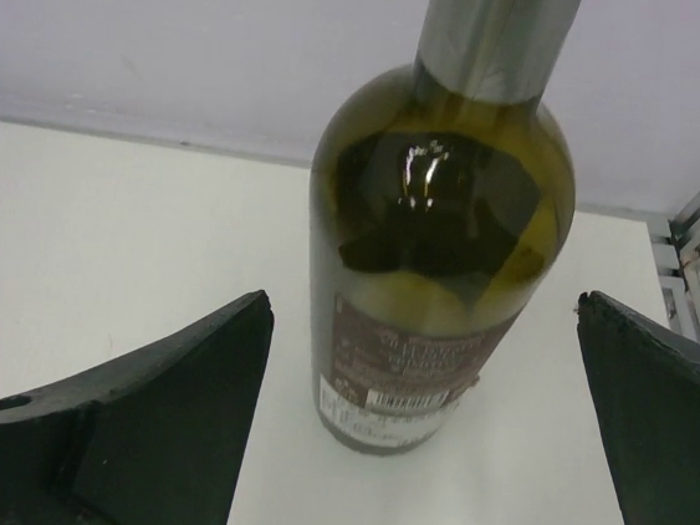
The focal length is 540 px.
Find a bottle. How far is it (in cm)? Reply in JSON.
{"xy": [444, 173], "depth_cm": 12.2}
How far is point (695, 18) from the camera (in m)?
0.29
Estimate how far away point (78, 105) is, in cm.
36.2
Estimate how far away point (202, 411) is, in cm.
10.4
